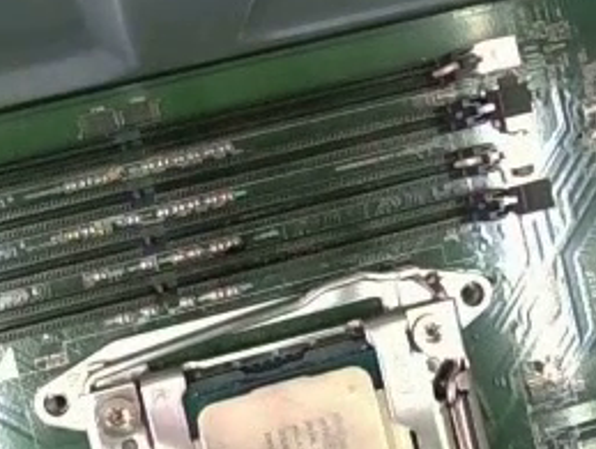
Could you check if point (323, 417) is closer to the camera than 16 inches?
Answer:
yep
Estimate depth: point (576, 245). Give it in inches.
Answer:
around 8.3 inches
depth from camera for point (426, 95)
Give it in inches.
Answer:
around 7.9 inches
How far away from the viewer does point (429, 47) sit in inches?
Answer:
around 8.0 inches
